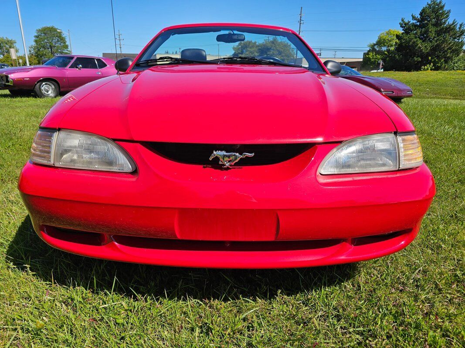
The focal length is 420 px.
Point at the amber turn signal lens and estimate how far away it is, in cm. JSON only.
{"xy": [409, 151], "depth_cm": 186.9}
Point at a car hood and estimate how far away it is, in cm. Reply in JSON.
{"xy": [225, 106], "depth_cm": 181.0}
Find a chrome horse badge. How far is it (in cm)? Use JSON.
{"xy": [229, 158], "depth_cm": 170.4}
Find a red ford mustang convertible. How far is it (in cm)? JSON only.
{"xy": [228, 159], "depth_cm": 170.5}
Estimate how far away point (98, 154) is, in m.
1.76
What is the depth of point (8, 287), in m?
2.07
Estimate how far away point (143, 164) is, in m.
1.72
